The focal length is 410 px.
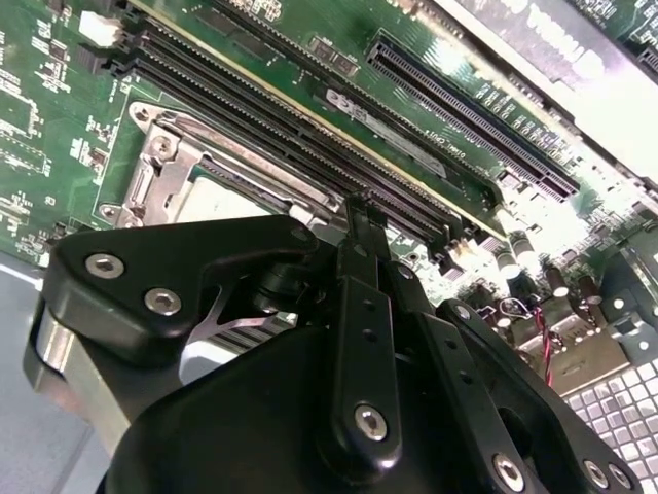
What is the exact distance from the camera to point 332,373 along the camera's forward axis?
0.072 meters

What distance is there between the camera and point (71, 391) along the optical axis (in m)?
0.078

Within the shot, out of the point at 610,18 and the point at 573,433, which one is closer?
the point at 573,433

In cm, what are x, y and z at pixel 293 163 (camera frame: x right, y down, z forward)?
(-1.3, -3.1, 15.5)

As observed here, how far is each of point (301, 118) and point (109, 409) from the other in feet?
0.369

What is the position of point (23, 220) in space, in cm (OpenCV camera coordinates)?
(-14.7, -1.1, 19.4)

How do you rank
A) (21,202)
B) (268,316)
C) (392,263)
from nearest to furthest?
(268,316)
(392,263)
(21,202)

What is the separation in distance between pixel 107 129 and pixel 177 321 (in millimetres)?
121

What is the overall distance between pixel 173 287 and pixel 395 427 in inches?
1.85

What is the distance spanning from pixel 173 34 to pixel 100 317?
0.105 m

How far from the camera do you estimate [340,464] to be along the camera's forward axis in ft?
0.199

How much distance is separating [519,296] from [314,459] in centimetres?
14.7

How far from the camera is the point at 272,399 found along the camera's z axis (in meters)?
0.069

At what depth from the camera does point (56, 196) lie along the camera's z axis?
0.182m

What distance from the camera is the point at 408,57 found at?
0.407 feet

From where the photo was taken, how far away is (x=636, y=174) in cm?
7.7

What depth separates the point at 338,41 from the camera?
0.428ft

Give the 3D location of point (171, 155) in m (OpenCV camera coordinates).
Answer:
(-0.061, -0.034, 0.157)

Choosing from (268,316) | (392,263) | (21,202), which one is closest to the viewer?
(268,316)

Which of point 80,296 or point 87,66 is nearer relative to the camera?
point 80,296

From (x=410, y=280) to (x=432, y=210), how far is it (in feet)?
0.152

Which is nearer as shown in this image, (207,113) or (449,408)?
(449,408)

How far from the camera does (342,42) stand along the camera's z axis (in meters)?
0.131
